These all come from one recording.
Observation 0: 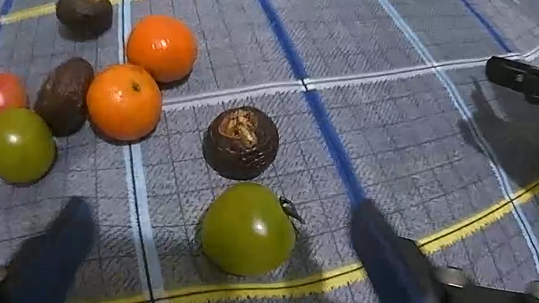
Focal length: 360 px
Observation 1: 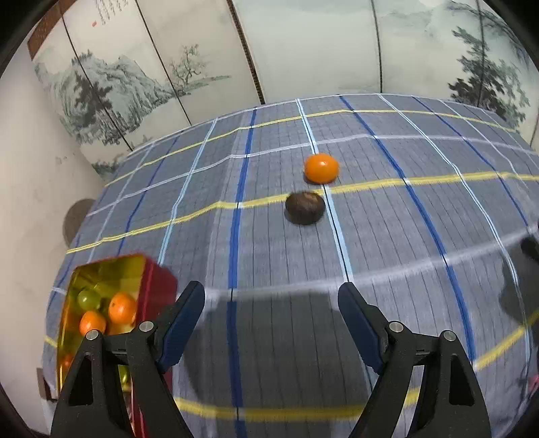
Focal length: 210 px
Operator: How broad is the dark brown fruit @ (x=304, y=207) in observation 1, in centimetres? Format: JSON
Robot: {"answer_cm": 4.0}
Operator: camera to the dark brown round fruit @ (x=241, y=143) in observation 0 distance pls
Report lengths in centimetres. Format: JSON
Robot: {"answer_cm": 15.8}
